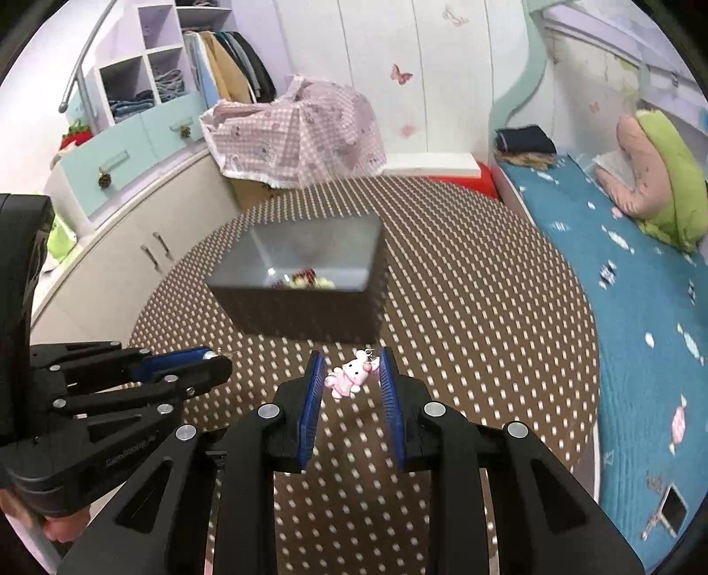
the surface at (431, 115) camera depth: 50 in
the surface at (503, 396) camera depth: 7 in
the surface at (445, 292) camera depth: 10 in
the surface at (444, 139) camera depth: 54 in
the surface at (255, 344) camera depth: 10 in
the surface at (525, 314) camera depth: 8 in
